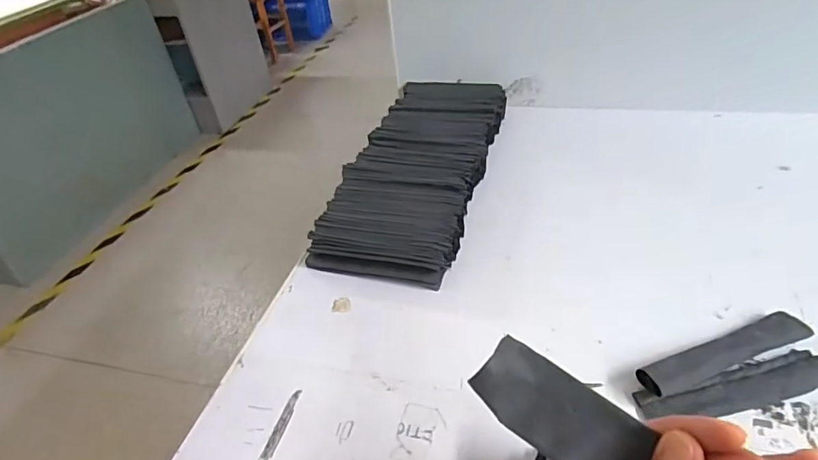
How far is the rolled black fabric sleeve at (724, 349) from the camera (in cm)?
47.6
